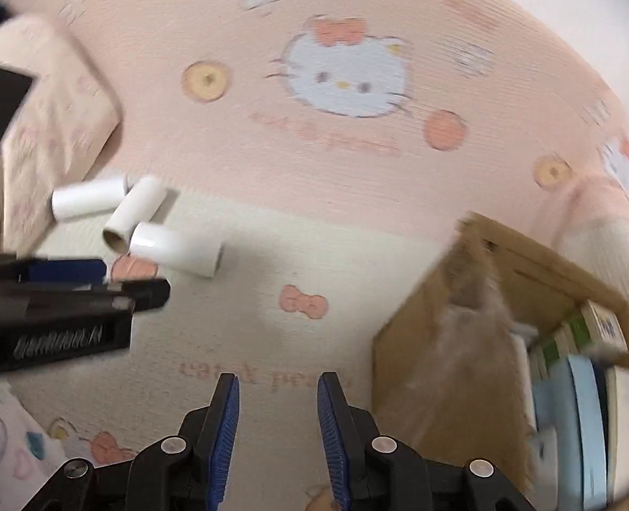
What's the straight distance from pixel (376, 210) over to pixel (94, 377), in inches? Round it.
17 in

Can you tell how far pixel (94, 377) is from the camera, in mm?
251 mm

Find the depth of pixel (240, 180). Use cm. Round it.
48 cm

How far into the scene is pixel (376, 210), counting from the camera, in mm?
500 mm

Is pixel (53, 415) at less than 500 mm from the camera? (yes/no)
yes

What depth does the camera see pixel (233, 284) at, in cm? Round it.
37 cm

